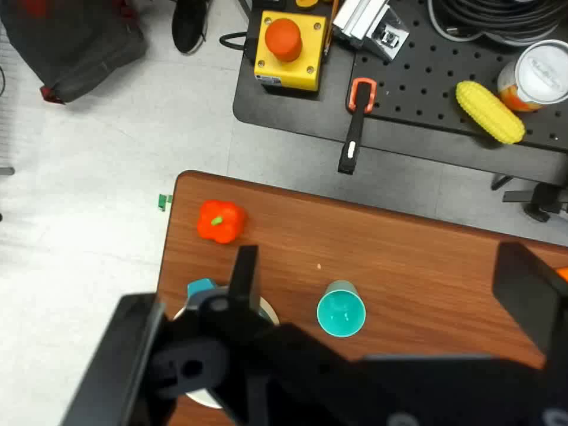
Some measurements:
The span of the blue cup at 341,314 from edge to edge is 0.050 m.
